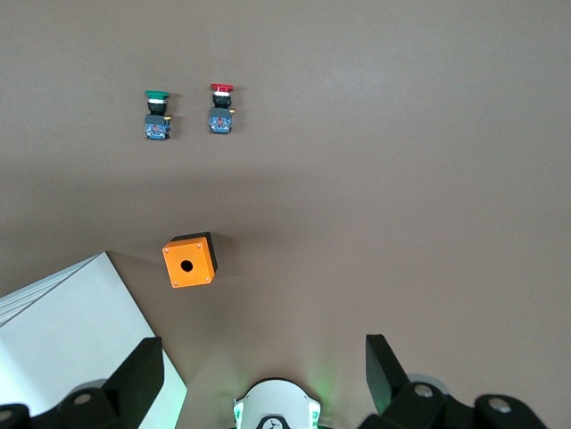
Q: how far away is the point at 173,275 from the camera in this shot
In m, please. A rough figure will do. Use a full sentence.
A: Along the camera's viewing axis, the point at 173,275 is 0.61 m out.
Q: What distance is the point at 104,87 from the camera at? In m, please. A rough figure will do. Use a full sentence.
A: From the lens, the point at 104,87 is about 0.59 m away.
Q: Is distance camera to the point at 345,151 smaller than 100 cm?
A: Yep.
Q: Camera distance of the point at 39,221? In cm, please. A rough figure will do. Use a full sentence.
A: The distance between the lens and the point at 39,221 is 65 cm.
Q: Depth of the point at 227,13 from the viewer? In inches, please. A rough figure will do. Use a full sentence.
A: The range from the camera to the point at 227,13 is 22 in.
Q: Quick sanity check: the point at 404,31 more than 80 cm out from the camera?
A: Nope.
